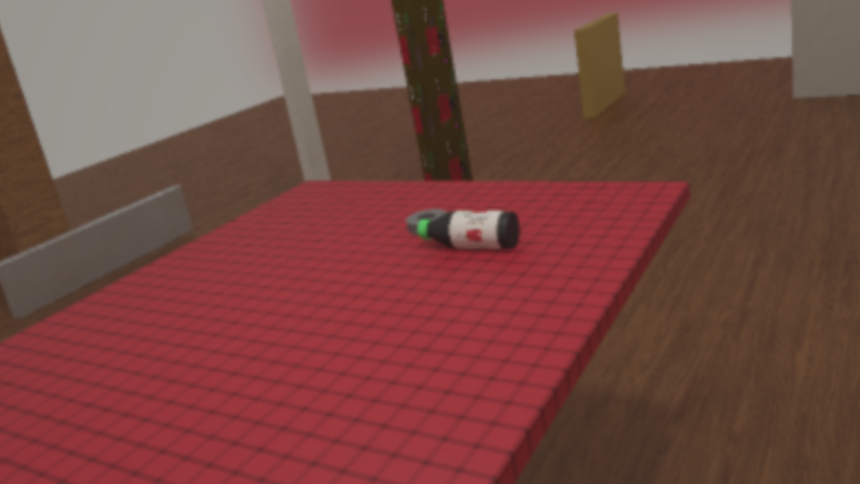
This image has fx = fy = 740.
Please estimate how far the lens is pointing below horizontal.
Roughly 21°
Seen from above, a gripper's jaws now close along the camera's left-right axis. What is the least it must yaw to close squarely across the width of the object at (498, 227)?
Roughly 60°
